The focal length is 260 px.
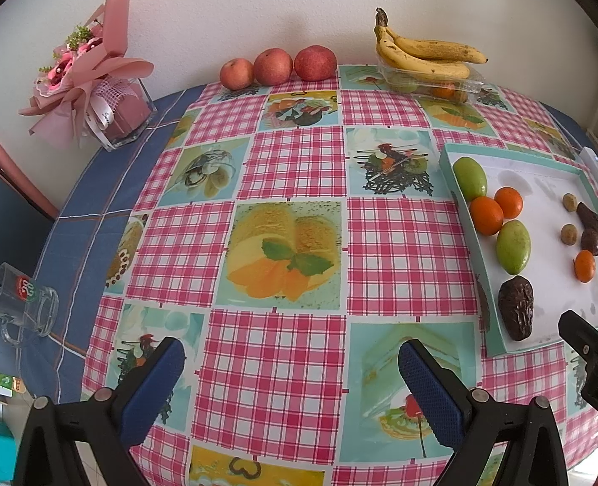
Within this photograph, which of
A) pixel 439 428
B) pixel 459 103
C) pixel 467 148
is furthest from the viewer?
pixel 459 103

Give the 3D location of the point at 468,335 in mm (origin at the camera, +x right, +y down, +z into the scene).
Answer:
(147, 76, 177)

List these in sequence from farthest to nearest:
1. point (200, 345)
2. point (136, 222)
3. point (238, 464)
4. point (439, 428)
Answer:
point (136, 222)
point (200, 345)
point (238, 464)
point (439, 428)

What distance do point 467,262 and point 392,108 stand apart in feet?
0.821

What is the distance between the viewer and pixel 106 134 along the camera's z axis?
403mm

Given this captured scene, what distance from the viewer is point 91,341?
223mm

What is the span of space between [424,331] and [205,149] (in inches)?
14.24

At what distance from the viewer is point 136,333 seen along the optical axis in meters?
0.223

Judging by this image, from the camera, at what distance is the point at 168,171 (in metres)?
0.344

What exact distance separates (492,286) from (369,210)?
0.477 feet

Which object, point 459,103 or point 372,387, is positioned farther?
point 459,103

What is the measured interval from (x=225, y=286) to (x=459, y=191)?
0.247 meters

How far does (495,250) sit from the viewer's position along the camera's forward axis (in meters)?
0.205

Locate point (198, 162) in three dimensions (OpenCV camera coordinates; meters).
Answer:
(-0.142, -0.117, 0.338)

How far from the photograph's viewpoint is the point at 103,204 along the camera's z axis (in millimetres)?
346

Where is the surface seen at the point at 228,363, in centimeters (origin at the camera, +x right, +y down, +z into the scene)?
(-6.0, 10.2, 19.7)

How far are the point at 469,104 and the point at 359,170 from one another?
0.291 m

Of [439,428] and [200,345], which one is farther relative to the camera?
[200,345]

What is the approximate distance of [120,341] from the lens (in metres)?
0.219

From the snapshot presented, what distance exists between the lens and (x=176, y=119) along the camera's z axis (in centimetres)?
43.0

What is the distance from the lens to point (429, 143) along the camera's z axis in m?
0.289

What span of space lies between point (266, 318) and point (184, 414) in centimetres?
11.9

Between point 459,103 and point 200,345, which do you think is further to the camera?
point 459,103
